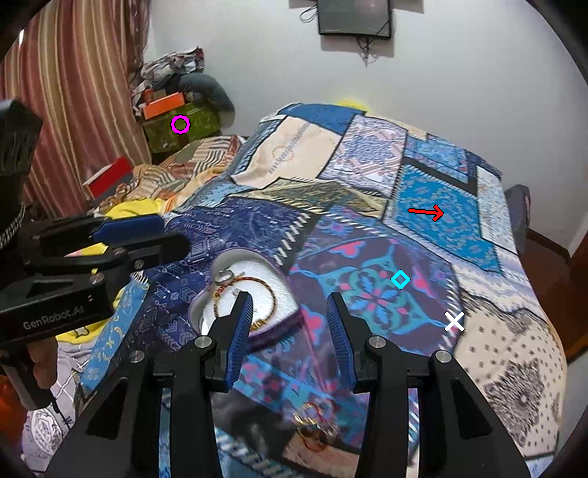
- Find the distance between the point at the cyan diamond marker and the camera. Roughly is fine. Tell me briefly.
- Somewhere near 22 cm.
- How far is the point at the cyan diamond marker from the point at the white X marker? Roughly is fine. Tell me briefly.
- About 8 cm apart.
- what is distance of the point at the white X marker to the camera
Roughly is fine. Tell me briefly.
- I'd estimate 17 cm.
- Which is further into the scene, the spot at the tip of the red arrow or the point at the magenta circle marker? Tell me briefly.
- The point at the magenta circle marker lies farther out.
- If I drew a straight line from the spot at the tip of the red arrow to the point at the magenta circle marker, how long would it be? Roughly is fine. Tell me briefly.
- About 153 cm, straight-line.
